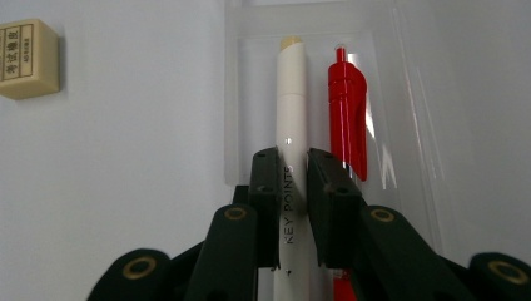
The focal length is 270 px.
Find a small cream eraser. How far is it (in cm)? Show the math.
Location: (28, 39)
Endpoints: (29, 19), (29, 97)
Size in the image = 97 - 19 = 78 px
Actual size ≈ 3.6 cm
Depth = focal length · actual size / size in the image = 270 · 3.6 / 78 = 12.5 cm
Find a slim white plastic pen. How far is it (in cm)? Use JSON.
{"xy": [292, 276], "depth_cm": 8.4}
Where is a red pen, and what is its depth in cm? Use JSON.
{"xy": [347, 84], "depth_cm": 11.4}
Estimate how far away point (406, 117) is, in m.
0.121
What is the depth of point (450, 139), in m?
0.118
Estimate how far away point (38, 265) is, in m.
0.112
